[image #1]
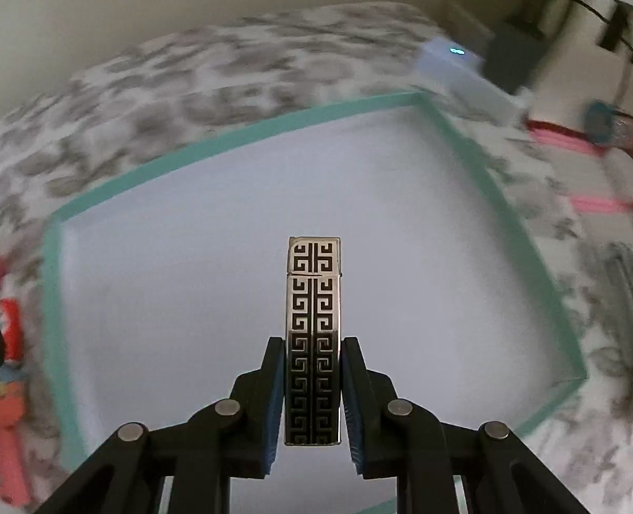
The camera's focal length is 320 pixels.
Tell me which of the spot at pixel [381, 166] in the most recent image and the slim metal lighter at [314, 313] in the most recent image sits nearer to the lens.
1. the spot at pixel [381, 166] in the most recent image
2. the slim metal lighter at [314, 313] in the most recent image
2. the slim metal lighter at [314, 313] in the most recent image
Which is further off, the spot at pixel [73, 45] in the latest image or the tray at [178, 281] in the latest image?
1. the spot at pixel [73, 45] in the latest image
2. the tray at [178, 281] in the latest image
1. the spot at pixel [73, 45] in the latest image
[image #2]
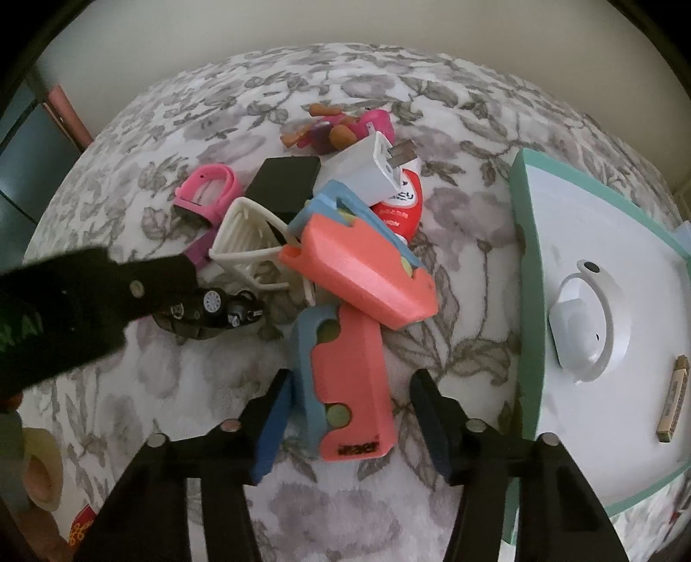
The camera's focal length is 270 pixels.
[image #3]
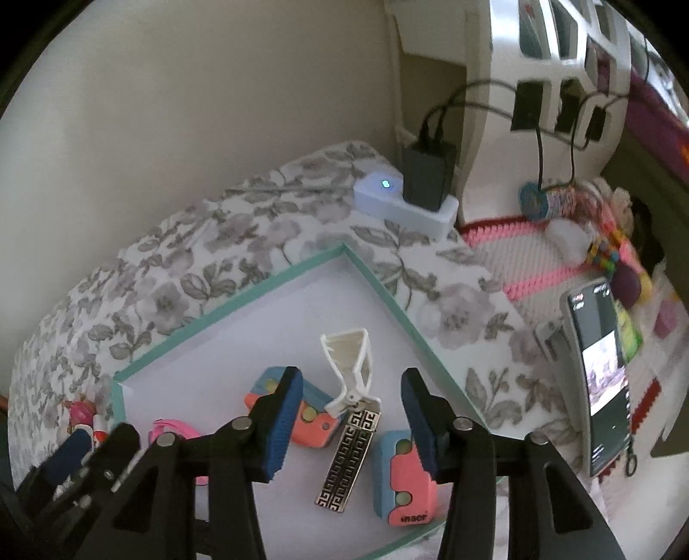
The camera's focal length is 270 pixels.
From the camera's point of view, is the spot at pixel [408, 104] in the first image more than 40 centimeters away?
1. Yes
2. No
2. No
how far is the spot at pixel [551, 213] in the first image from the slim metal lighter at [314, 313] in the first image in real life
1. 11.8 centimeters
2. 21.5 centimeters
2. 21.5 centimeters
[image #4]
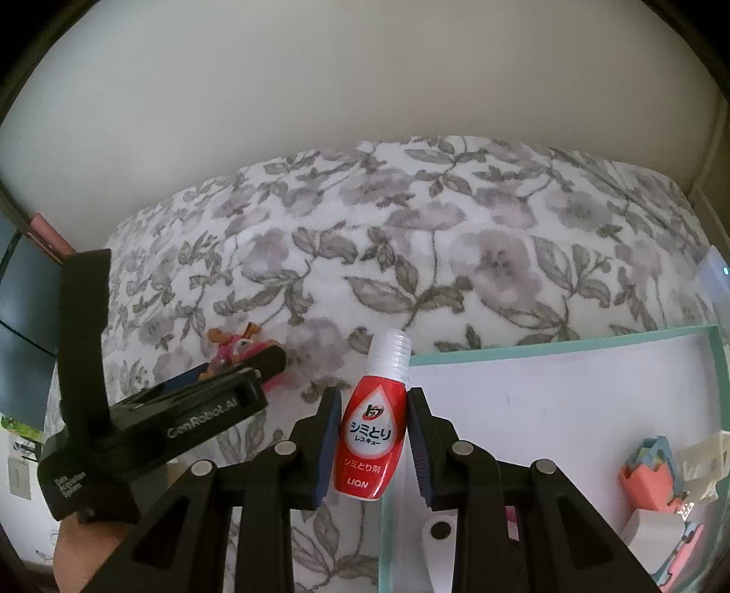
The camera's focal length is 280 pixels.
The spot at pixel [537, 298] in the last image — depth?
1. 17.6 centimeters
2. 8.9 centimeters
1. 17.6 centimeters
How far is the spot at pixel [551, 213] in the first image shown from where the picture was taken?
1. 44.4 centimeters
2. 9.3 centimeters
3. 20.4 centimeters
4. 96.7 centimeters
3. 20.4 centimeters
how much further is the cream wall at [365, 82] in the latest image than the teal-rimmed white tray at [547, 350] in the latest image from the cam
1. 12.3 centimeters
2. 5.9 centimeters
1. 12.3 centimeters
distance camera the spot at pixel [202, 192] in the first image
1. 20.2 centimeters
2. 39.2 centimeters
1. 20.2 centimeters
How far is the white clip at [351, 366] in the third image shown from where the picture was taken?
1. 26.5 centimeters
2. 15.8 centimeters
2. 15.8 centimeters
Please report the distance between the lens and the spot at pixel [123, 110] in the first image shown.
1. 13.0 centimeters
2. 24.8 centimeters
2. 24.8 centimeters
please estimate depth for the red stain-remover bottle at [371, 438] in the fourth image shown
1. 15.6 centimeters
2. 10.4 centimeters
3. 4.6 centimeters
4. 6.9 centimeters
2. 10.4 centimeters
